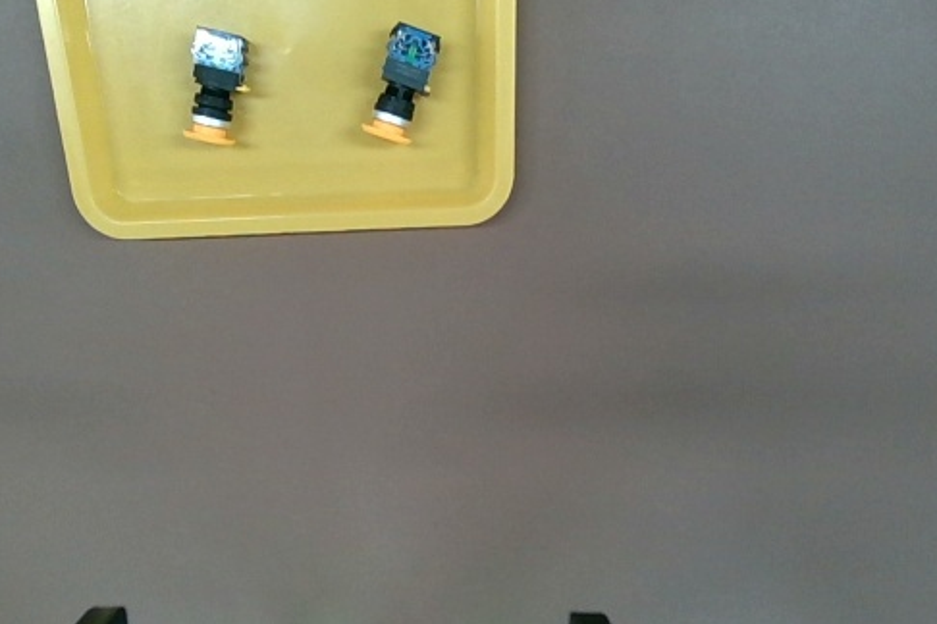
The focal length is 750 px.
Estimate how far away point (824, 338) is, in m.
0.635
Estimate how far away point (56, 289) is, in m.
0.612
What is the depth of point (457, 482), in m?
0.677
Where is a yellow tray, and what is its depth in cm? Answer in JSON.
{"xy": [305, 182], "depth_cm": 58.8}
